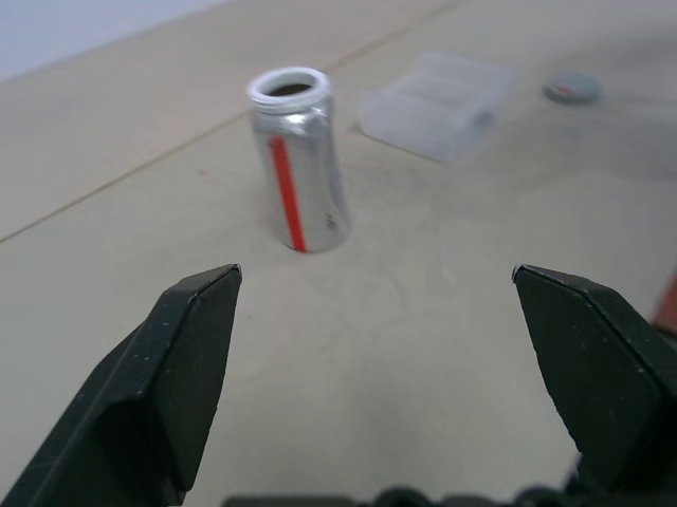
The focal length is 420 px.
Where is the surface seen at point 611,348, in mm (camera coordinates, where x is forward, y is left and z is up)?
(68, -44, -16)

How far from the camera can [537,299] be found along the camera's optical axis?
9.2 cm

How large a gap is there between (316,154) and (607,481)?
20.2 centimetres

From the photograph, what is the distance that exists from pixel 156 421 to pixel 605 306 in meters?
0.076

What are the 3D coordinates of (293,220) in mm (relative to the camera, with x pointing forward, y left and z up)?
(259, 29, 19)

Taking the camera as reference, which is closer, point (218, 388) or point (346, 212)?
point (218, 388)

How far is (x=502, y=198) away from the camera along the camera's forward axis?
0.287m

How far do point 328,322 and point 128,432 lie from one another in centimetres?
17.4

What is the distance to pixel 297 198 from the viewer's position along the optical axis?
24.9 centimetres

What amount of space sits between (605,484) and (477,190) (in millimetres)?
246

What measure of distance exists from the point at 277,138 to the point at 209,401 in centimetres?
17.0

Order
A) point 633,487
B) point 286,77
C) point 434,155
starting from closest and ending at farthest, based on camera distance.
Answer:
point 633,487
point 286,77
point 434,155

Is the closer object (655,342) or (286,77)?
(655,342)

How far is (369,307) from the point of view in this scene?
0.237 m

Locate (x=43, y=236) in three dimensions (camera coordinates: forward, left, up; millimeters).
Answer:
(307, 219, 10)

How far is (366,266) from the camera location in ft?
0.849

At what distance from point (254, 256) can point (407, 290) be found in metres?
0.101

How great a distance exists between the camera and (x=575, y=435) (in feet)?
0.255

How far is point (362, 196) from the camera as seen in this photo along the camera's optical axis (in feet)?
0.995

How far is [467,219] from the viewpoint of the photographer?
10.91 inches

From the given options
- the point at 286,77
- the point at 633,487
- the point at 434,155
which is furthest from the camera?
the point at 434,155

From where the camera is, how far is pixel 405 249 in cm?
26.5
